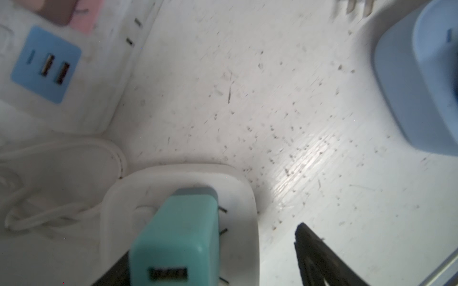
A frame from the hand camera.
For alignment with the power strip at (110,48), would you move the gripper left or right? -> Easy: left.
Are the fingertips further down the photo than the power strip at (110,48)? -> Yes.
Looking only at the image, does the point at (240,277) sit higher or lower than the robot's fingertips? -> The point at (240,277) is lower in the image.
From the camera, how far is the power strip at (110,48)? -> Estimated at 9.7 cm.
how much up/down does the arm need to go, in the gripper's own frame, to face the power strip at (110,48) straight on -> It's 9.0 cm up.
